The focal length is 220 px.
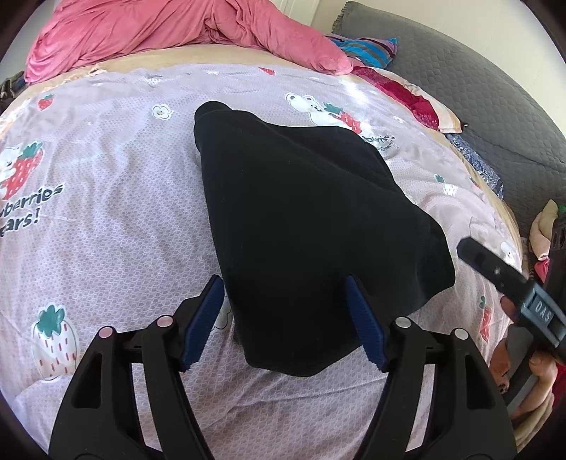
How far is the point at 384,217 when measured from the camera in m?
0.151

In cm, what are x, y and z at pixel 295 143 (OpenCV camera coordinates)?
(1.2, -7.8, 19.8)

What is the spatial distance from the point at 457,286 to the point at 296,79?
0.566 metres

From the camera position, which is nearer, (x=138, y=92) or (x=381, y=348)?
(x=381, y=348)

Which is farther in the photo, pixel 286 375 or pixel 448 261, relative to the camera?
pixel 448 261

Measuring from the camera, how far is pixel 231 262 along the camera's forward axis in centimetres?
12.2

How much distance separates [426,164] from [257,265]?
0.442 meters

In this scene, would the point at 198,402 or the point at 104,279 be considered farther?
the point at 104,279

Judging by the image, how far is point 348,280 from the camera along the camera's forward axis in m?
0.110

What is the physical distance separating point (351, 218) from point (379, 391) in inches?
5.45

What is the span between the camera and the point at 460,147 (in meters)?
0.712

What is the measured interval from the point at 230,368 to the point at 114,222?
15.5 cm

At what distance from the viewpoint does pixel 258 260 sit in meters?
0.120

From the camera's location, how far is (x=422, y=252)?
0.149m

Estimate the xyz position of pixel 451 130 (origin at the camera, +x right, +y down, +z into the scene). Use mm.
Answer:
(823, -460, 746)

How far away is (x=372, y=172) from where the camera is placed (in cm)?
20.0

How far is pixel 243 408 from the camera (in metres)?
0.100
